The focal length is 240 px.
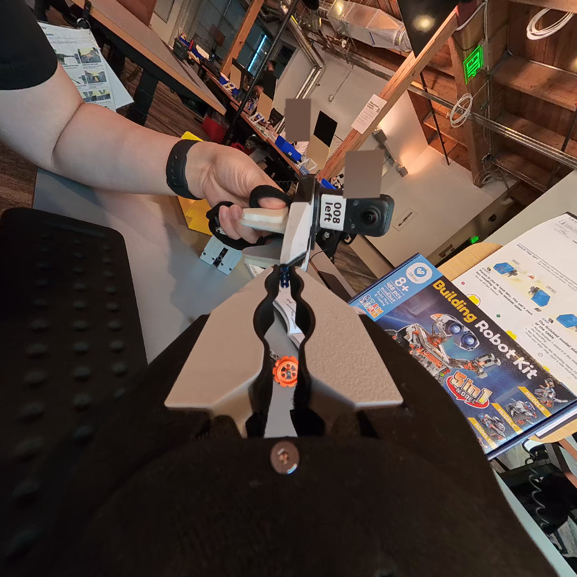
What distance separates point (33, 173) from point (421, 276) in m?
1.87

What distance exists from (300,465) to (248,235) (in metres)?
0.23

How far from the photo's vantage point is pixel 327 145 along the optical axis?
8.001 feet

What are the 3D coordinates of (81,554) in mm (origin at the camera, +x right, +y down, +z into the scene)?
(-33, 43, 39)

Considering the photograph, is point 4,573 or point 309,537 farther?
point 4,573

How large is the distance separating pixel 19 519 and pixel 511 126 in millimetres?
6371

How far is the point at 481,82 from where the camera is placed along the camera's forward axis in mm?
3513

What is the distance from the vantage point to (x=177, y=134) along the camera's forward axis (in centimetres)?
314.9

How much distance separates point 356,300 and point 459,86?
16.287ft

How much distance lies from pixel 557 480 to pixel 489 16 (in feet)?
15.01

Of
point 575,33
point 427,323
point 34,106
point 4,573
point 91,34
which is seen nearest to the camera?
point 4,573

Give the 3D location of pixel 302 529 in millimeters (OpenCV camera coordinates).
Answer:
(2, 41, 41)

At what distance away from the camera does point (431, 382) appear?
69 millimetres

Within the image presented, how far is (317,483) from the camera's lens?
4.7 centimetres

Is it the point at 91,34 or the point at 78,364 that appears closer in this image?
the point at 78,364

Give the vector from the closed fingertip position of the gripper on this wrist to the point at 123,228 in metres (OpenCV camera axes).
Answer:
(-0.229, -0.070, 0.184)

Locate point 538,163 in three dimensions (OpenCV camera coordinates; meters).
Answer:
(4.885, -2.432, 4.727)

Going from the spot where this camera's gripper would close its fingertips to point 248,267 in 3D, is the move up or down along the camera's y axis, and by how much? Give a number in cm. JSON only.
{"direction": "up", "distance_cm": 2.9}

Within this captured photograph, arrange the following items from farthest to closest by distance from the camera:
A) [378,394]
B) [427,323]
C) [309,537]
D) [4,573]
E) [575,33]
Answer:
1. [575,33]
2. [427,323]
3. [4,573]
4. [378,394]
5. [309,537]

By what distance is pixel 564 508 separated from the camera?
4.128 ft

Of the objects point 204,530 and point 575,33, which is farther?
point 575,33

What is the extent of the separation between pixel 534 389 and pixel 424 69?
6.37 m

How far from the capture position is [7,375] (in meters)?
0.15

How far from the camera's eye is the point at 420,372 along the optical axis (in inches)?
2.85

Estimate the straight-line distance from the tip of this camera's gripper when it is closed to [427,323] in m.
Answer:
0.40

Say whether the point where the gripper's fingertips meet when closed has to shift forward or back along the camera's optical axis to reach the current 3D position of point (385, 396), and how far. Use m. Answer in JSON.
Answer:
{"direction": "back", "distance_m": 0.087}

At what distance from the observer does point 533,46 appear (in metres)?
3.01
